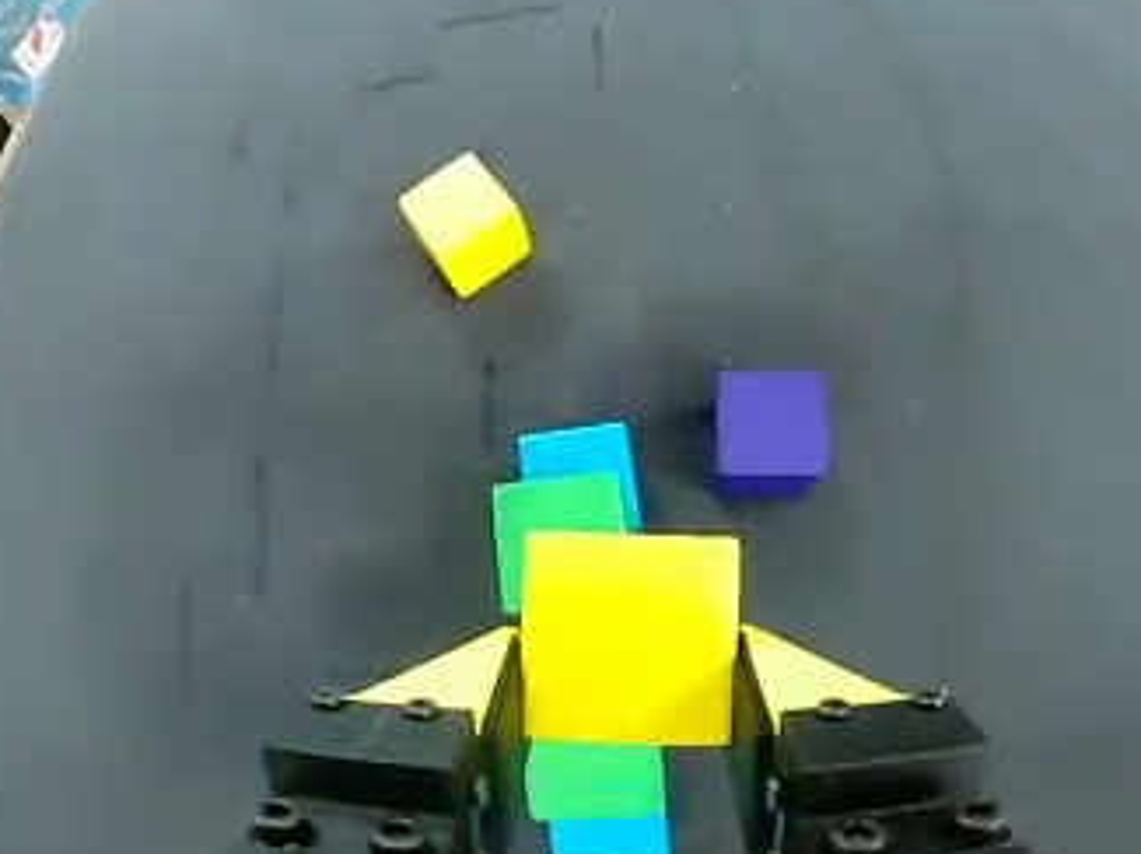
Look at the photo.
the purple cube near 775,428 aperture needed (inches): 1.2
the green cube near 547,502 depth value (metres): 0.167
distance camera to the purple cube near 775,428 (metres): 0.200
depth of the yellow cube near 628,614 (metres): 0.112
